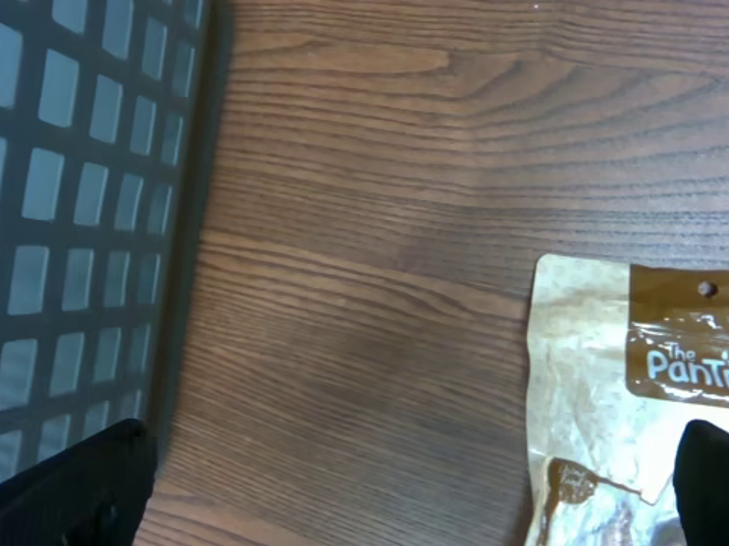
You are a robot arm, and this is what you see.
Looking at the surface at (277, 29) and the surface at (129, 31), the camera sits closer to the surface at (129, 31).
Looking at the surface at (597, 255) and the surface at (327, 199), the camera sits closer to the surface at (597, 255).
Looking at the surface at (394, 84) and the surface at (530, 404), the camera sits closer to the surface at (530, 404).
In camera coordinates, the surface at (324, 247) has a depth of 28.8 cm.
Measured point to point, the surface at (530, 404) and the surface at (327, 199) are 15.7 cm apart.
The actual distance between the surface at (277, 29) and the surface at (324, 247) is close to 13.8 cm.
